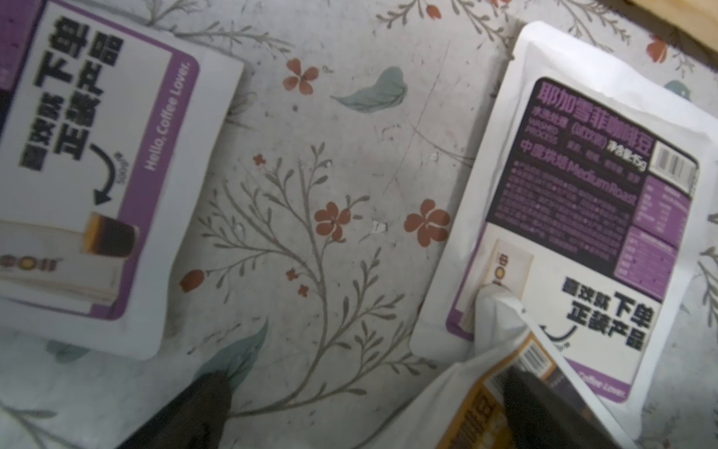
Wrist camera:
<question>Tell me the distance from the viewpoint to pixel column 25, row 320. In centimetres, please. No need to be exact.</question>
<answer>I'd say 8 centimetres.</answer>
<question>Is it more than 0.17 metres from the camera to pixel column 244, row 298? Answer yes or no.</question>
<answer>no</answer>
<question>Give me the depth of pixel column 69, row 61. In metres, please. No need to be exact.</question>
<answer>0.08 metres or so.</answer>
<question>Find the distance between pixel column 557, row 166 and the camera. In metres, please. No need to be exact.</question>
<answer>The depth is 0.11 metres.</answer>
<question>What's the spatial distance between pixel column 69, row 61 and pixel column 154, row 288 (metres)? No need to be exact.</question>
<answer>Just about 0.06 metres.</answer>
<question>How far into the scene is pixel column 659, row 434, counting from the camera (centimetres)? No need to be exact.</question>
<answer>Looks like 12 centimetres.</answer>
